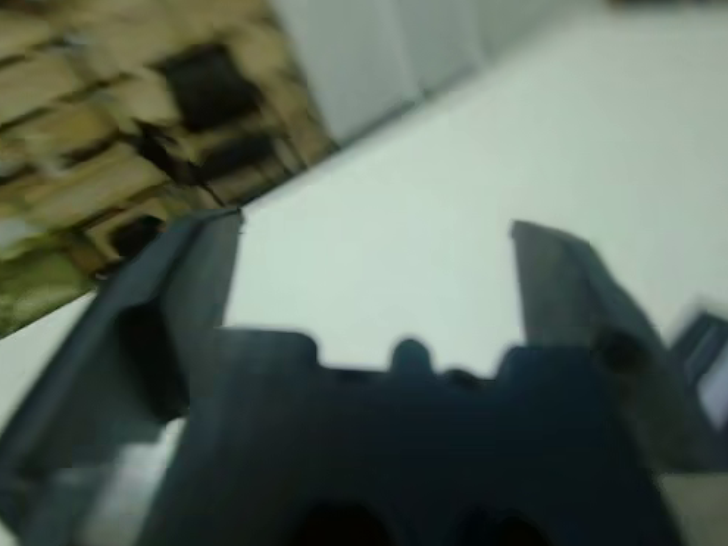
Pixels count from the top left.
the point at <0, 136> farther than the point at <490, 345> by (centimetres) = 160
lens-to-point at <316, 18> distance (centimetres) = 214
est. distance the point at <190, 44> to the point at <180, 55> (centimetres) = 7
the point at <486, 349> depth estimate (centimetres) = 30
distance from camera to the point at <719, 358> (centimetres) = 22
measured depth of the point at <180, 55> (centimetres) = 202
